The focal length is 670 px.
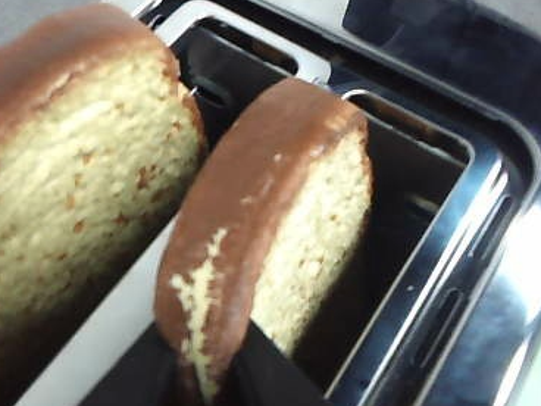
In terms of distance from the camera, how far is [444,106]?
0.19 meters

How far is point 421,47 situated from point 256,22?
1.93 inches

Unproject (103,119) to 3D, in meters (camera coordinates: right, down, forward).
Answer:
(-0.038, -0.019, 0.149)

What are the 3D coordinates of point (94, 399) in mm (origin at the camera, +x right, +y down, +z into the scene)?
(-23, 26, 89)

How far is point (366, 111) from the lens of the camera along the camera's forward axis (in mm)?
195

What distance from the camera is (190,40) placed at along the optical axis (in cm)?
20.4

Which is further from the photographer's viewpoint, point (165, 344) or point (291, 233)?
point (291, 233)

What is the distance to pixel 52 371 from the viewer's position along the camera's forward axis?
0.496 feet

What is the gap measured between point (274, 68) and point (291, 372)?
0.12 metres

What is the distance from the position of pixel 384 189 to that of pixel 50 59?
105 millimetres

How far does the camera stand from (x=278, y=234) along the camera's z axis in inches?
4.46

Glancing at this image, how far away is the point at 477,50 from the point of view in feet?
0.65

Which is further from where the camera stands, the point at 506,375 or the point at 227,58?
the point at 227,58

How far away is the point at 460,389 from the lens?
15.1 centimetres

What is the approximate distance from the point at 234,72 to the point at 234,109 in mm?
14

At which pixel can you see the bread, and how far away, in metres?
[281,214], 0.114 metres

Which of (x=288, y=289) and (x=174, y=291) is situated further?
(x=288, y=289)

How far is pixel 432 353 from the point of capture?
0.15 metres
